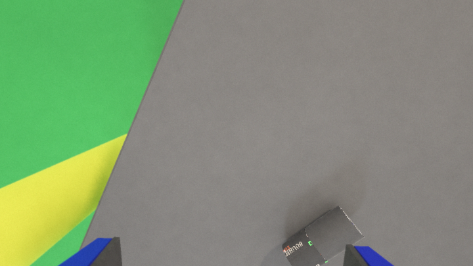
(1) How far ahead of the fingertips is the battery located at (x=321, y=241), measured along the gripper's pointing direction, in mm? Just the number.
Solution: 73
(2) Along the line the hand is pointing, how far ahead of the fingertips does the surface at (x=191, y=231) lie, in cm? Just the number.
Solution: 10.1
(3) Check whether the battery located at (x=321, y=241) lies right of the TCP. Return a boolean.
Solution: True
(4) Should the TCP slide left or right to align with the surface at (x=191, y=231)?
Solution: left
